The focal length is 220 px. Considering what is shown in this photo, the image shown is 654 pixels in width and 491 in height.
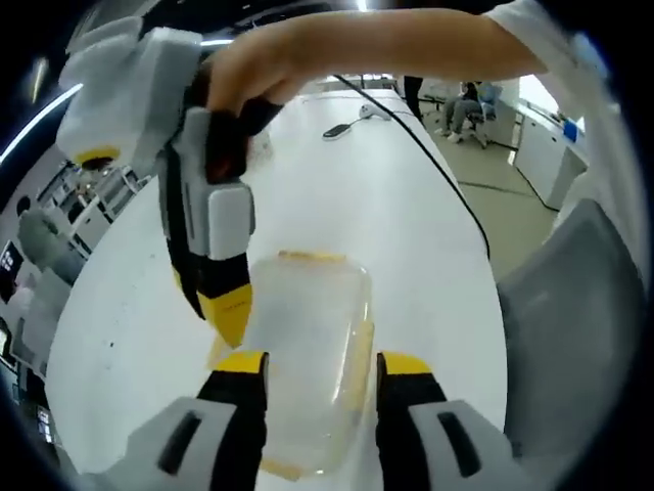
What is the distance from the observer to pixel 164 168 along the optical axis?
0.101 metres

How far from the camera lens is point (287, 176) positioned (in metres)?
0.442

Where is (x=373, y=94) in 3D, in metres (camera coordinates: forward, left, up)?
(1.058, -0.317, 0.997)

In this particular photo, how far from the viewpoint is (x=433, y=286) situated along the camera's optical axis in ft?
0.736

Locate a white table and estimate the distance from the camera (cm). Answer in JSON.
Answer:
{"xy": [409, 225], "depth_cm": 29.3}

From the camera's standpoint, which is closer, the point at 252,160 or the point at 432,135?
the point at 252,160

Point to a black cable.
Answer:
(419,138)

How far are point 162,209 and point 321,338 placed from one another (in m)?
0.187

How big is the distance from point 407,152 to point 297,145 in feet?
1.001

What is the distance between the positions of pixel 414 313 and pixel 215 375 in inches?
7.86

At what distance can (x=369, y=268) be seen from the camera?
0.258 m

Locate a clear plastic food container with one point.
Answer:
(307, 358)

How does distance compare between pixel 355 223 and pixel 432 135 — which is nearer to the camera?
pixel 355 223

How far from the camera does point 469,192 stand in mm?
1429

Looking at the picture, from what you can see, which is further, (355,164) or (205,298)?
(355,164)

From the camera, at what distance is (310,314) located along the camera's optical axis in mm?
232

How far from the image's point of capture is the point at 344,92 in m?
1.216

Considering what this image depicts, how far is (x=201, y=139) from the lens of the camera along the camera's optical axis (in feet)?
0.233

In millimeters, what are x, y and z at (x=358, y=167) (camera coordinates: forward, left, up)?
(423, -74, 181)

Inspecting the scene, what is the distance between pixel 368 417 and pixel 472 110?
2.866 meters
